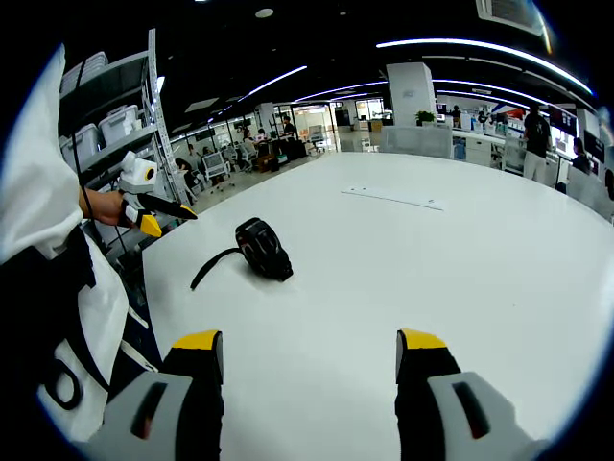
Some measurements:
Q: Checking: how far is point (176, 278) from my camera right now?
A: 0.362 m
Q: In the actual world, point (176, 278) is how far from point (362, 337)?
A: 0.385 m
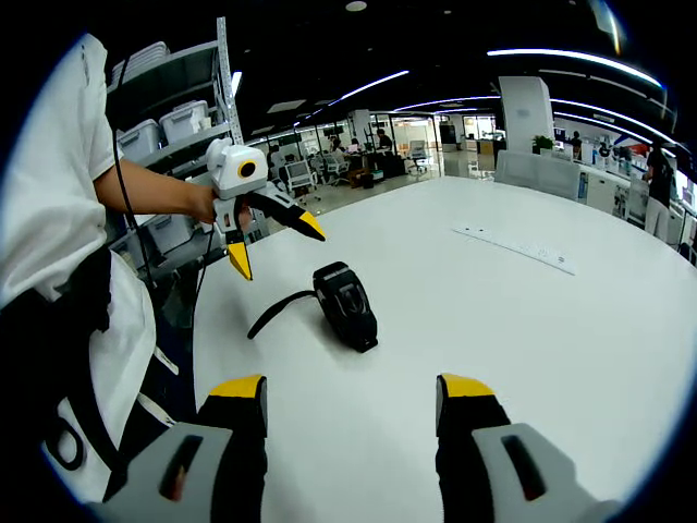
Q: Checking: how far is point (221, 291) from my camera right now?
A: 0.451 m
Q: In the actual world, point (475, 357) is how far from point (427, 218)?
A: 0.430 m
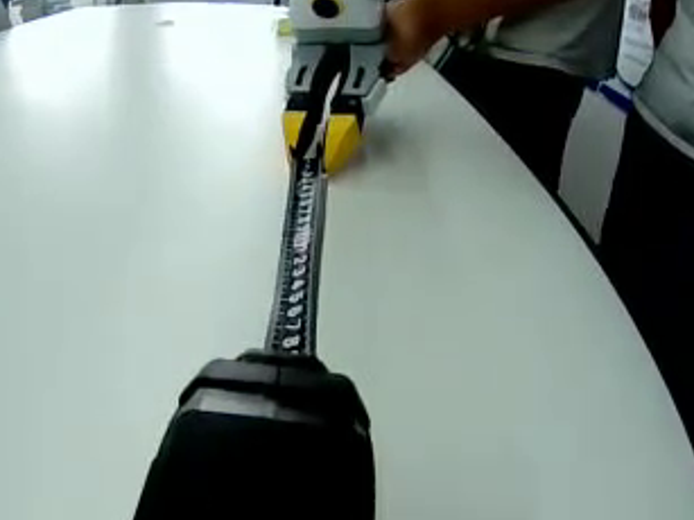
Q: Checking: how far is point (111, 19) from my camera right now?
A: 1.121 m
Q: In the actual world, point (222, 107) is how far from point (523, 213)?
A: 0.315 m
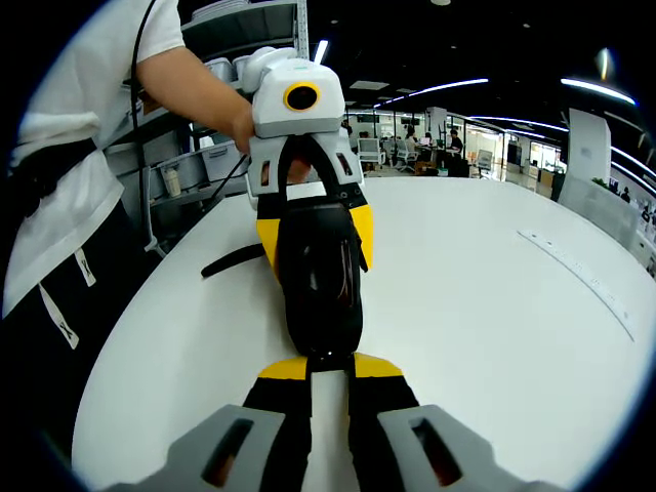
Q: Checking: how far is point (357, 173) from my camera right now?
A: 0.174 m
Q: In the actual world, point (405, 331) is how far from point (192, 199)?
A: 1.244 m
